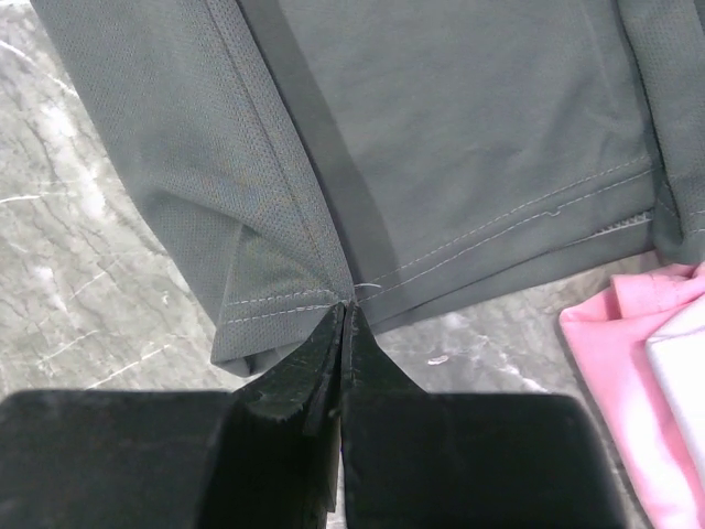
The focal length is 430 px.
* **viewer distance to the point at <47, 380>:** 21.1 cm
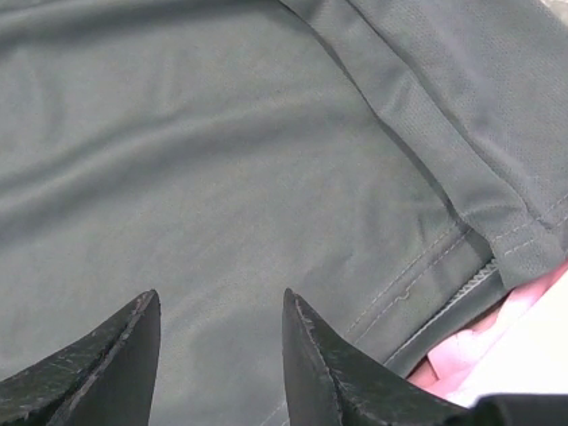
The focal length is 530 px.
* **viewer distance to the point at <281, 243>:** 23.3 cm
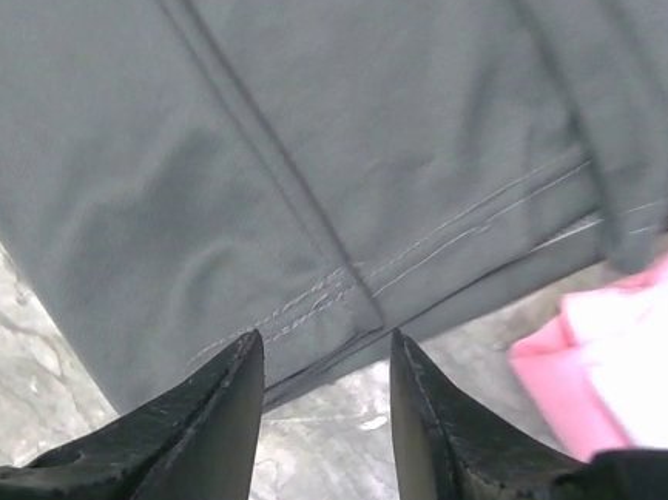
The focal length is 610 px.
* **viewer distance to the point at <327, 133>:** 19.8 cm
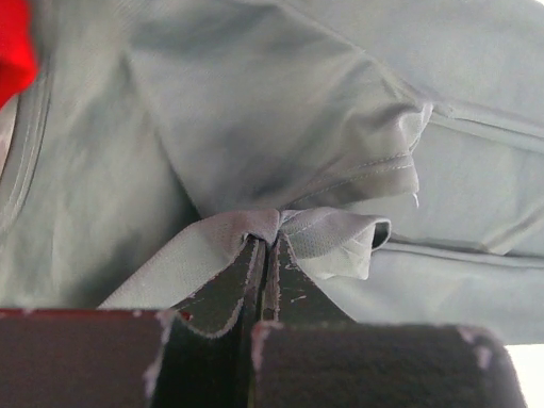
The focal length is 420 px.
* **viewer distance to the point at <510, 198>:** 30.8 cm
